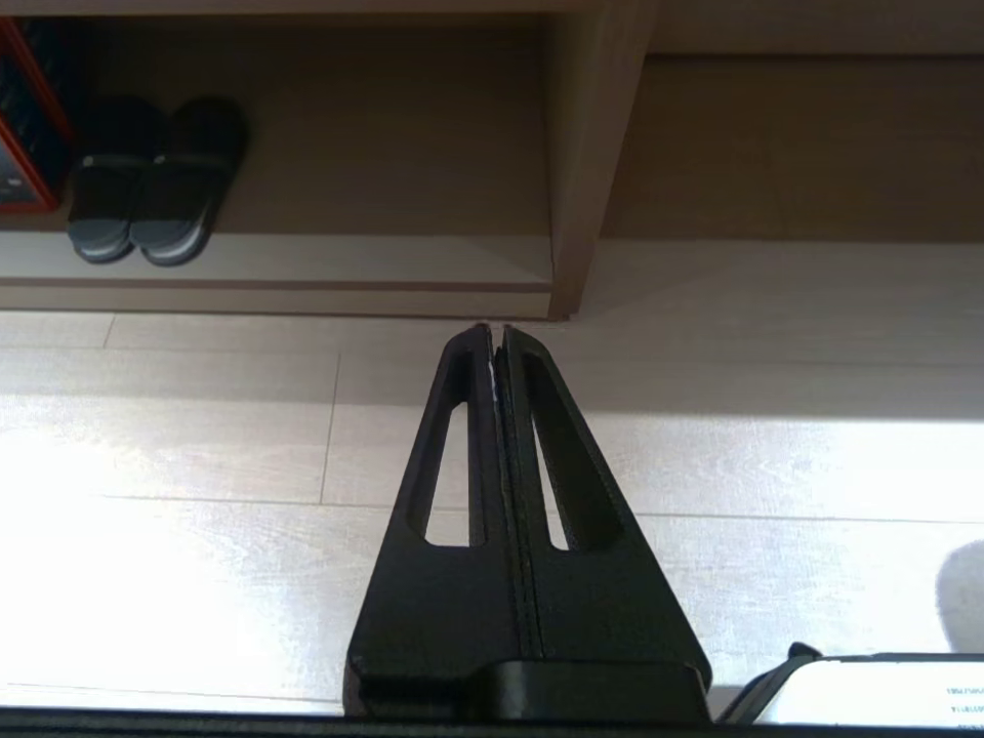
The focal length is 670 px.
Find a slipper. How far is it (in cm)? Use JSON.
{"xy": [126, 124], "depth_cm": 89.1}
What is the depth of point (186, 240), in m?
0.807
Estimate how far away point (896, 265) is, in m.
0.868
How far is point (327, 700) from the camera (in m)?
0.640
